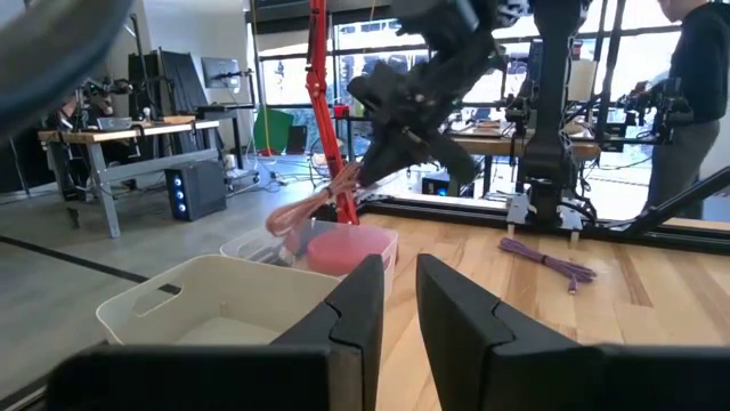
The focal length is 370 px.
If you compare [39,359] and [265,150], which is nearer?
[39,359]

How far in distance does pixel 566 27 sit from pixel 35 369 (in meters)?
2.204

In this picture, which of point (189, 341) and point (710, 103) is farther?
point (710, 103)

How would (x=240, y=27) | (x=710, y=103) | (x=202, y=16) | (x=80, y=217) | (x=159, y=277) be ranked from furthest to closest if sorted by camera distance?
(x=240, y=27) > (x=202, y=16) > (x=80, y=217) > (x=710, y=103) > (x=159, y=277)

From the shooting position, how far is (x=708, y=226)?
2.073 feet

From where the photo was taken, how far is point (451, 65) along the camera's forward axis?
1.266 ft

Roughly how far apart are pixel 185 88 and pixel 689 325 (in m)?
4.088

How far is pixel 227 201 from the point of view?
3.877 metres

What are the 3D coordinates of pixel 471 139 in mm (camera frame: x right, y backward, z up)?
(553, -1959, 367)

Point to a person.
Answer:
[698,91]

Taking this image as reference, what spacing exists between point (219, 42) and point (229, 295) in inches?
195.26

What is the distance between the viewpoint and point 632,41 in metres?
3.027

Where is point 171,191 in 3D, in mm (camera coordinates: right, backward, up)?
(-1762, -3309, 160)

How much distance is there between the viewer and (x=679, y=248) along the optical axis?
23.35 inches

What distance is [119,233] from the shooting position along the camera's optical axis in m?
3.062

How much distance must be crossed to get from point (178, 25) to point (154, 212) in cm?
220.9

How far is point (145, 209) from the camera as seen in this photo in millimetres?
3668

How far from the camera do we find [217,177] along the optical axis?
11.529 feet
